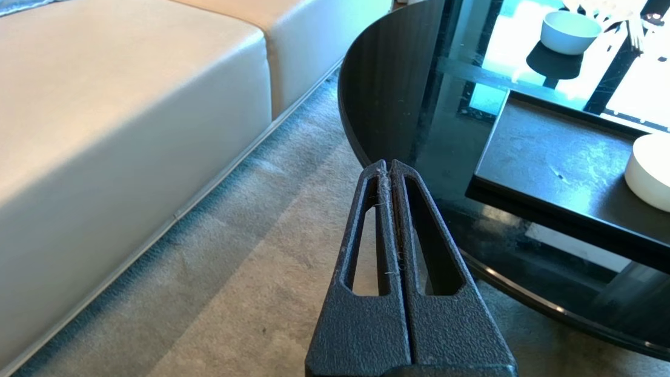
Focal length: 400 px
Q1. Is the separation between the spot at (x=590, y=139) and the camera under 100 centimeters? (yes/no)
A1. Yes

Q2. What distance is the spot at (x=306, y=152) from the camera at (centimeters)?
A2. 125.1 centimeters

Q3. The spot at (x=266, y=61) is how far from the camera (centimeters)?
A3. 96.1 centimeters

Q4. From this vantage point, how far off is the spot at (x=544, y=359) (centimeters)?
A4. 81.0 centimeters

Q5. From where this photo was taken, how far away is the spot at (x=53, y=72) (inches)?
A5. 27.4 inches

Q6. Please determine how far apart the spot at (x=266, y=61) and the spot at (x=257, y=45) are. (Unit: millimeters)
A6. 64 millimeters

